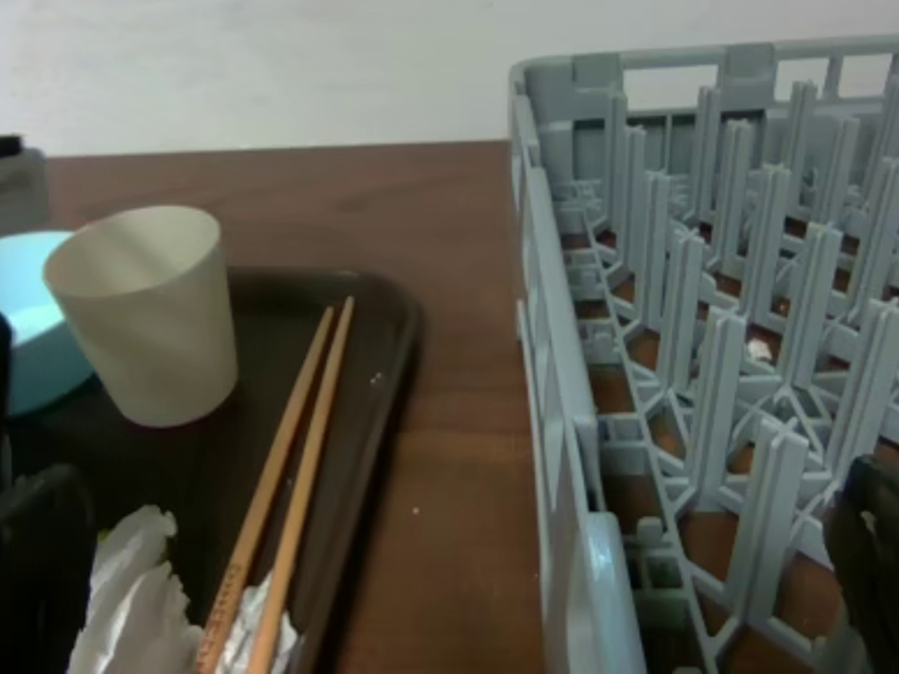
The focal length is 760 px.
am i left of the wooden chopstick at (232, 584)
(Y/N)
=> N
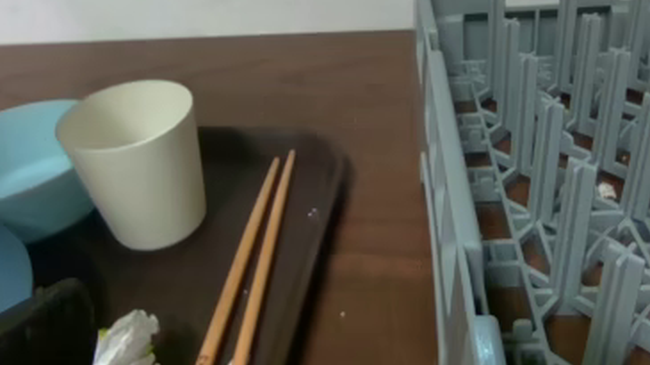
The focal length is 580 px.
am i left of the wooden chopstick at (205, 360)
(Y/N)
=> N
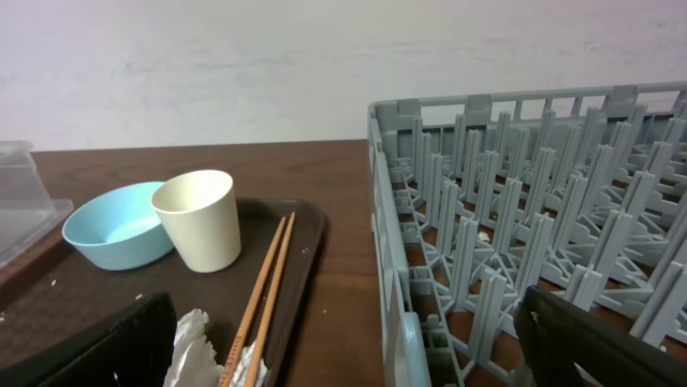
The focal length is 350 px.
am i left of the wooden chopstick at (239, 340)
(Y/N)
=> N
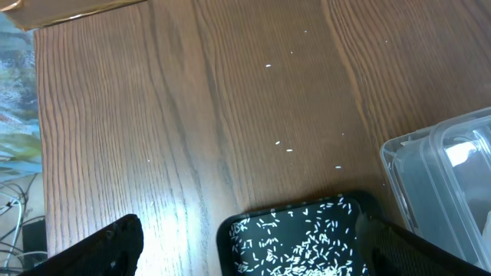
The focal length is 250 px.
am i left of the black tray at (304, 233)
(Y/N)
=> Y
